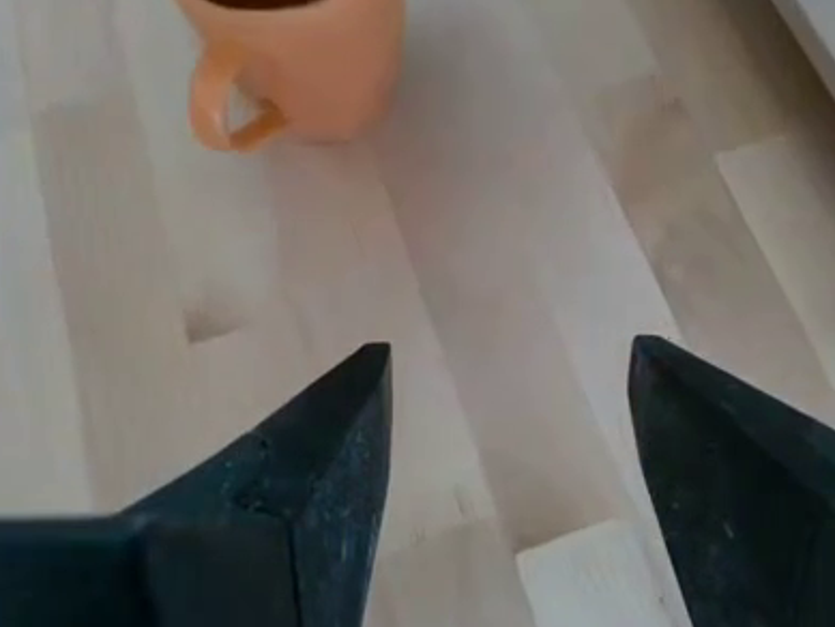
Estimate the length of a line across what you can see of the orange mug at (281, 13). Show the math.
Physical size ≈ 7.5 cm
Edges: (185, 13), (402, 13)
Size in the image = 402 − 185 = 217 px
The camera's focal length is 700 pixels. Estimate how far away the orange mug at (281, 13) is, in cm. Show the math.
Depth = focal length × physical size ÷ size in the image = 700 × 7.5 ÷ 217 = 24.2 cm
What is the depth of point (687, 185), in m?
0.297
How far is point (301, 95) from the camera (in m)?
0.266
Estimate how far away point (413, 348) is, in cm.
27.2
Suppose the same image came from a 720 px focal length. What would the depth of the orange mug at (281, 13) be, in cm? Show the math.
Depth = focal length × physical size ÷ size in the image = 720 × 7.5 ÷ 217 = 24.9 cm
